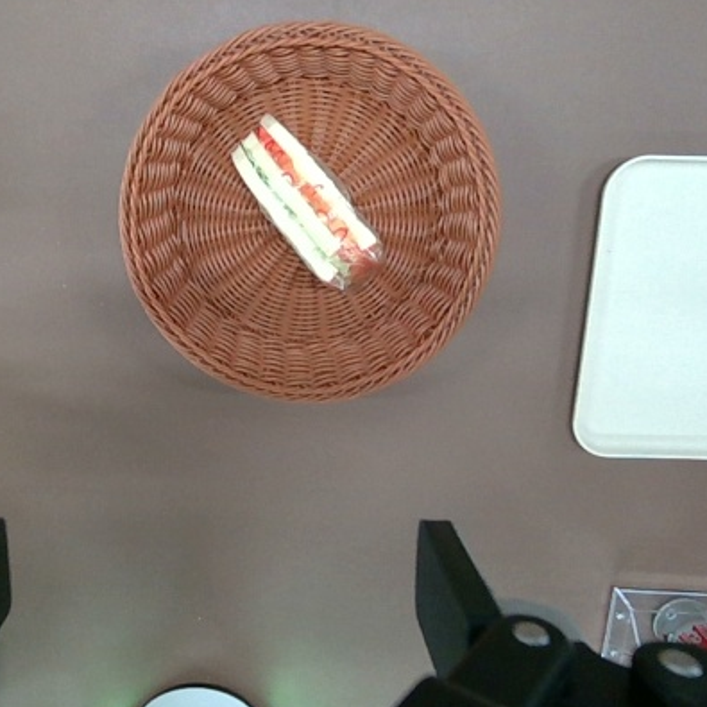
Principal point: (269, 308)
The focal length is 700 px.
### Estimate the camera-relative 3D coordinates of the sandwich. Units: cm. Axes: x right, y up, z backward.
(2.6, 7.3, -48.9)

